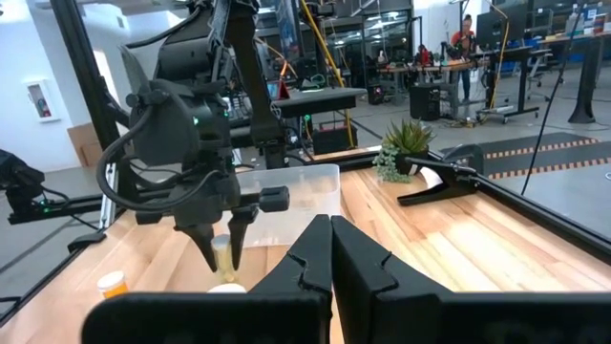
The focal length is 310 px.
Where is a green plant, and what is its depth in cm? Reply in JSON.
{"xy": [410, 137], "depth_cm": 64.2}
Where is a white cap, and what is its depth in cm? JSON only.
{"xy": [111, 281], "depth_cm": 33.4}
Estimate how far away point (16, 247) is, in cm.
233.5
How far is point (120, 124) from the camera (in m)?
0.688
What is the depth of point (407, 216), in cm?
51.1
